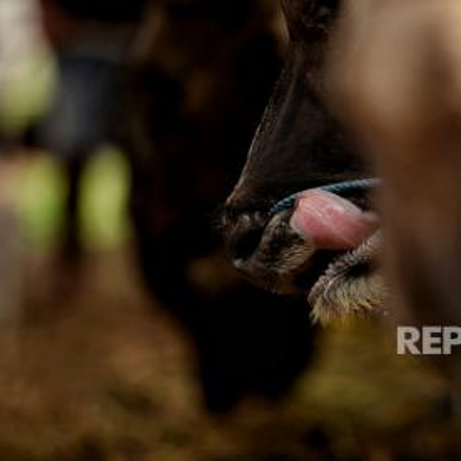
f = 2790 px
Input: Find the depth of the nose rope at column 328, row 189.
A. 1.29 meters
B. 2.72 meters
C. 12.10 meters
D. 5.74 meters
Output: B.
